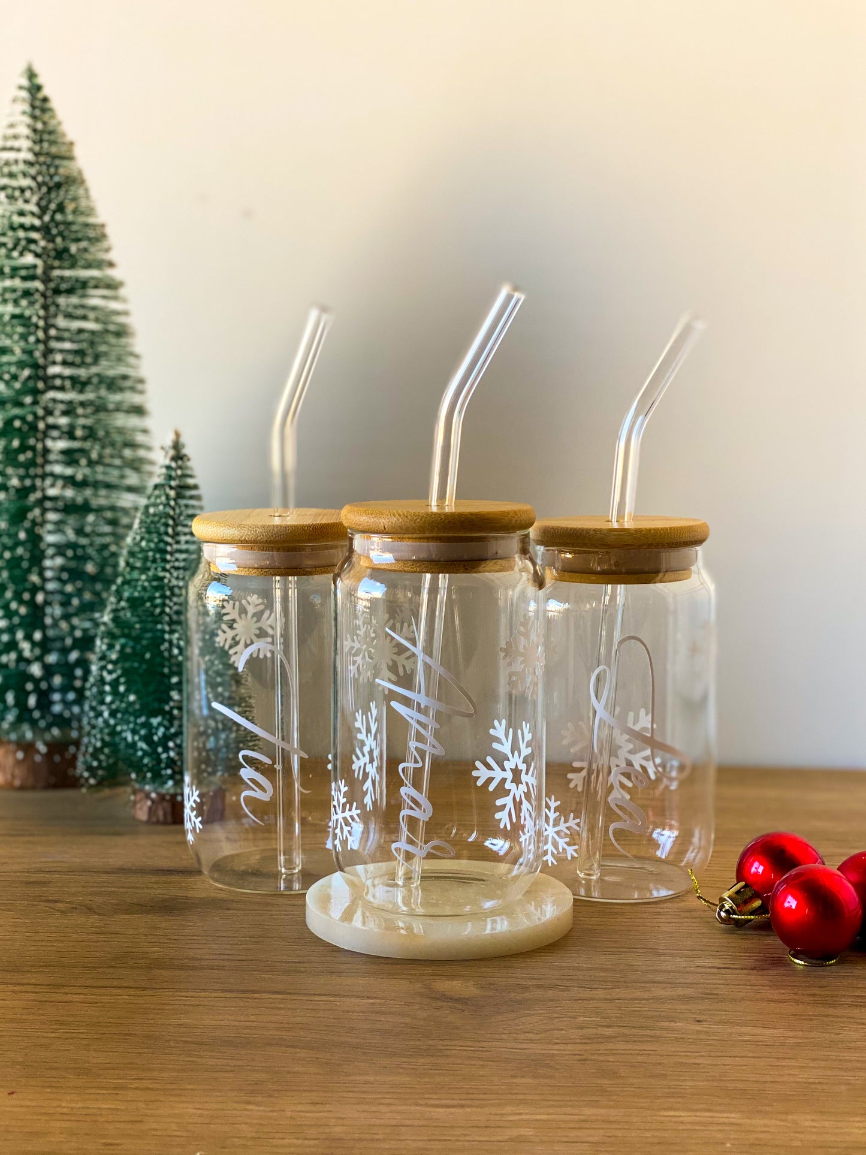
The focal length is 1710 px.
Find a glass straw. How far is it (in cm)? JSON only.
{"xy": [447, 501], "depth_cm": 58.7}
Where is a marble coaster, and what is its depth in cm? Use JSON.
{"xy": [439, 929], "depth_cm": 56.9}
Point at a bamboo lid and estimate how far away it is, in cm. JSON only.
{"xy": [437, 519], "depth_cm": 56.0}
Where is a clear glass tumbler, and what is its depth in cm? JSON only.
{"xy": [439, 706], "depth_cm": 57.8}
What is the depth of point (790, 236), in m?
0.75
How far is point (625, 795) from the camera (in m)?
0.62
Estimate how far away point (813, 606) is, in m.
0.78
